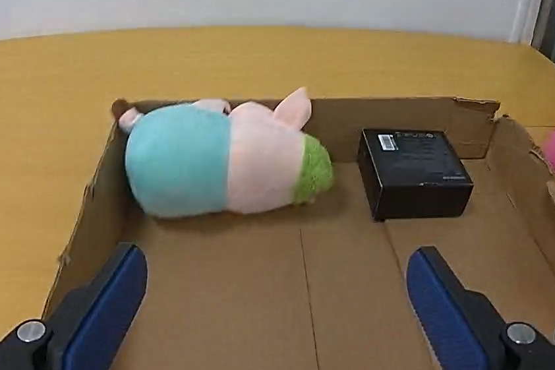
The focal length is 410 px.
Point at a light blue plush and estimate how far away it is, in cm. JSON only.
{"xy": [176, 154], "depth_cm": 32.5}
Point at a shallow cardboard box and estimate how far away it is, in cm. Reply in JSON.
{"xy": [275, 357], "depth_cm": 26.7}
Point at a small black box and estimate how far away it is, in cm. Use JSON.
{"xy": [411, 173], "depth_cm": 37.8}
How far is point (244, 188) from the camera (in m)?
0.343
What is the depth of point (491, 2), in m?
0.855
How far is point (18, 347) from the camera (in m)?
0.061
